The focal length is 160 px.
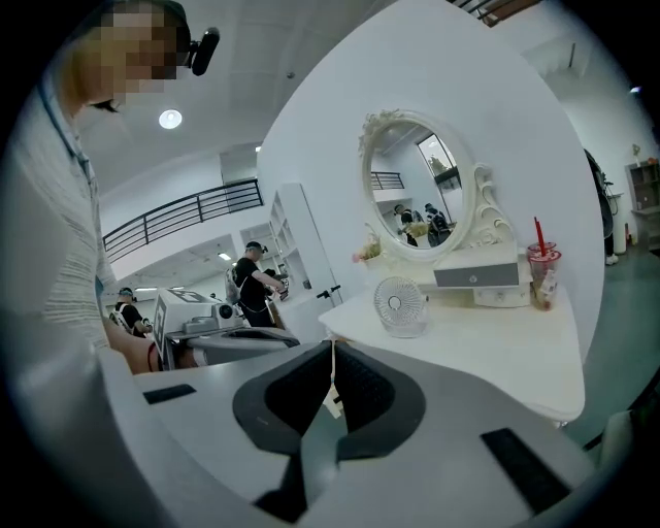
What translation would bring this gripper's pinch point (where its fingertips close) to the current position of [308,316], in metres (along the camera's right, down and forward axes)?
(-0.210, 0.418, 1.282)

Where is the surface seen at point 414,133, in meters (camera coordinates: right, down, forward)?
(0.334, -0.539, 0.483)

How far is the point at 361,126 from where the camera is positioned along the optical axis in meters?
0.677

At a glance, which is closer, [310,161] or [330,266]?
[310,161]

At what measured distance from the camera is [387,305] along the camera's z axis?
1.451 ft

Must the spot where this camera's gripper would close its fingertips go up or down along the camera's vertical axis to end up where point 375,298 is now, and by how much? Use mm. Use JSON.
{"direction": "down", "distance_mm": 53}

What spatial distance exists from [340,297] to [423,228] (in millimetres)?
1060

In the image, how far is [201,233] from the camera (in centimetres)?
293.3

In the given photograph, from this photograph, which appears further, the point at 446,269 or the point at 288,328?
the point at 288,328

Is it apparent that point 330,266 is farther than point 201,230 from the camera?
No

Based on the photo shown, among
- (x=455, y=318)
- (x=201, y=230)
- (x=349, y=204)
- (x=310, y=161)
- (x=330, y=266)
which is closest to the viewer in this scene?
(x=455, y=318)

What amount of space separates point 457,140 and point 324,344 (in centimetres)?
68.1

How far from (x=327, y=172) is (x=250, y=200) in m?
3.257

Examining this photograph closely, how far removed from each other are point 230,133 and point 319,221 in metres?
4.512

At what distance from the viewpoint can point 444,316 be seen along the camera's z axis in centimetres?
43.2

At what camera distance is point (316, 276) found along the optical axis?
4.864 feet

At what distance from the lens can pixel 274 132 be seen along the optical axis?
5.596ft

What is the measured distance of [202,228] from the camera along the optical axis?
2.954m

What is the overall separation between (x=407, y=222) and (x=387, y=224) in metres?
0.117

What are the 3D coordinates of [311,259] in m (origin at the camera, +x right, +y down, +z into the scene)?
(-0.197, -0.053, 1.486)

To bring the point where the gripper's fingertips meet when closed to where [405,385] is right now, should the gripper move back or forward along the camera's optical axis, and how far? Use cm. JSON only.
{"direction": "back", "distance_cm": 5.2}

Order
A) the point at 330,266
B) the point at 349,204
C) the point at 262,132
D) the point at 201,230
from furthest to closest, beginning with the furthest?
1. the point at 262,132
2. the point at 201,230
3. the point at 330,266
4. the point at 349,204

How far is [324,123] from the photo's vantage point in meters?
0.893

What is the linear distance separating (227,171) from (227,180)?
13.61 inches

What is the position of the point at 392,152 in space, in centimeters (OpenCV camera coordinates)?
(28.1, -53.0, 61.3)

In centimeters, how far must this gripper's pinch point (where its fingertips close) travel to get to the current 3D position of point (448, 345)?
39.3

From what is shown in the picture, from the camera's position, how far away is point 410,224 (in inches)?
27.94
